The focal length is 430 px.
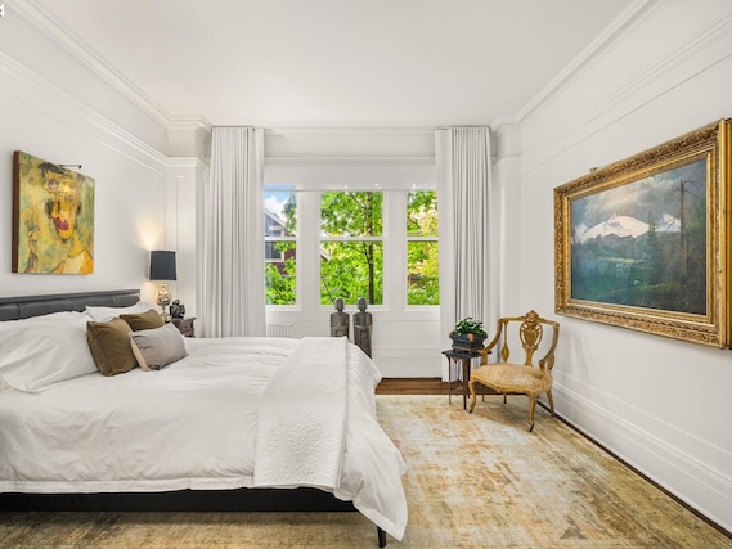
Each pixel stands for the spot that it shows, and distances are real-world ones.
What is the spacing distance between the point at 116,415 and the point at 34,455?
1.38 ft

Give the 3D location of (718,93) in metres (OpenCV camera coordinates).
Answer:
(1.80, -0.93, 2.22)

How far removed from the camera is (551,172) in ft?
13.2

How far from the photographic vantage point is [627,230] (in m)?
2.91

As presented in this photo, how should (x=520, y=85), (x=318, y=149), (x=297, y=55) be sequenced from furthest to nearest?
(x=318, y=149)
(x=520, y=85)
(x=297, y=55)

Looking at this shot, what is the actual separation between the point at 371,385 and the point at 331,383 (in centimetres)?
89

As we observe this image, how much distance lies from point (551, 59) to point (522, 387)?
104 inches

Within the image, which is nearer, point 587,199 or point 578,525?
point 578,525

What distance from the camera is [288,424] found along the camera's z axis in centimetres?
198

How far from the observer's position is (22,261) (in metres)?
2.65

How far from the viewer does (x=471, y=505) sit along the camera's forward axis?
2.31 meters

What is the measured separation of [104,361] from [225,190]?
2.78 m

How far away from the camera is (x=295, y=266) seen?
5388 mm

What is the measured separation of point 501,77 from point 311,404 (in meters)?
3.26

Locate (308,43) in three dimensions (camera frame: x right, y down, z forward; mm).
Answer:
(-428, -1703, 3144)

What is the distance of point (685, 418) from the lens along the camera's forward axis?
2.42 meters

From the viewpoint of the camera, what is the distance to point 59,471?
2005 millimetres

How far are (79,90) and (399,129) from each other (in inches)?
124

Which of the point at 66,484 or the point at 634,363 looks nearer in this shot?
the point at 66,484

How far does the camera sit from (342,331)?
511 centimetres

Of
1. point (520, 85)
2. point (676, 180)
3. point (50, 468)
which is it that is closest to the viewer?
point (50, 468)

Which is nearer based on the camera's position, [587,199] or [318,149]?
[587,199]

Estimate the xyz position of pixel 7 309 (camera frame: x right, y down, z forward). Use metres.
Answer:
(-2.08, 0.20, 2.44)
